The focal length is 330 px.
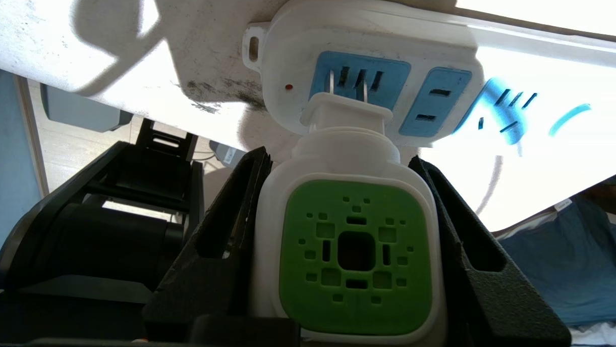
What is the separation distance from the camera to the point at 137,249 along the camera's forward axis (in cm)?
34.6

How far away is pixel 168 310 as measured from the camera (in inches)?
2.66

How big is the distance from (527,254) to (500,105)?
1213 millimetres

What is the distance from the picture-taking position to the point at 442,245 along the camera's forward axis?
3.51 inches

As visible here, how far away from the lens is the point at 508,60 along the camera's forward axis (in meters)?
0.12

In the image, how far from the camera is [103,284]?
29.8 cm

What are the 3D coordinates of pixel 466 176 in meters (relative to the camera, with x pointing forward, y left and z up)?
(0.221, -0.108, -0.002)

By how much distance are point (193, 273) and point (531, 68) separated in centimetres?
13.6

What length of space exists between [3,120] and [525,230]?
1.71 metres

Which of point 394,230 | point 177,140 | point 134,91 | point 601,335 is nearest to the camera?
point 394,230

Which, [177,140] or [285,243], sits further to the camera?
[177,140]

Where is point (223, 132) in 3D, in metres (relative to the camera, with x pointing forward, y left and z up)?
(0.183, 0.048, 0.023)

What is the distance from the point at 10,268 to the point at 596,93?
0.43 metres

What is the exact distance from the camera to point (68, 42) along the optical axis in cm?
13.9

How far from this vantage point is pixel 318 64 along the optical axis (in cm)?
11.7

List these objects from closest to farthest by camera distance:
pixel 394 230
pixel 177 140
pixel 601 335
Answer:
pixel 394 230 < pixel 177 140 < pixel 601 335

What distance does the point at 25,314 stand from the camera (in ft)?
0.82

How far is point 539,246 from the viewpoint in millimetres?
1068

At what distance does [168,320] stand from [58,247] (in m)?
0.33

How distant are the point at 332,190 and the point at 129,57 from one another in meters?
0.12

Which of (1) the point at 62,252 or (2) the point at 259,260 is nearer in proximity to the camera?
(2) the point at 259,260

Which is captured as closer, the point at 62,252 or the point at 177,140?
the point at 62,252

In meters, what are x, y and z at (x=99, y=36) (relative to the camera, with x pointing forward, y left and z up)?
(0.136, 0.087, 0.057)
